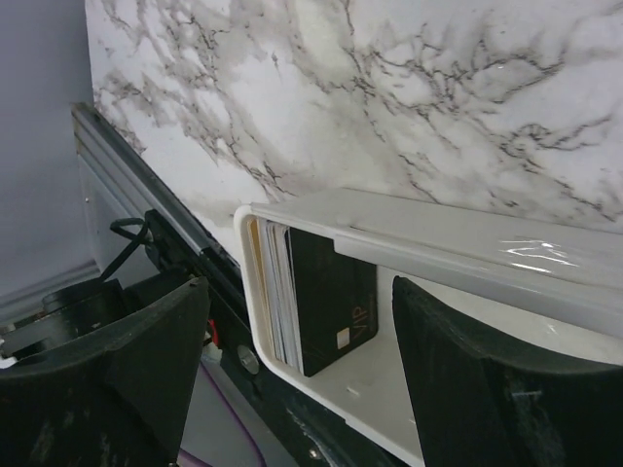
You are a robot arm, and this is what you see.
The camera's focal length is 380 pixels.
> which is deeper the spot at pixel x=224, y=55 or the spot at pixel x=221, y=449
the spot at pixel x=221, y=449
> whats closer to the camera the spot at pixel x=306, y=204 or the spot at pixel x=494, y=290
the spot at pixel x=494, y=290
> Could you estimate how far the spot at pixel x=323, y=420 is from the camera, in mm?
about 310 mm
> I want to know how far the spot at pixel x=308, y=417 is from the camera. (in mm)
about 324 mm
> Range to the spot at pixel x=5, y=276, in mm?
about 545 mm
> Let me check the distance from the spot at pixel x=494, y=290 to the spot at pixel x=308, y=417. (in mm)
about 264 mm
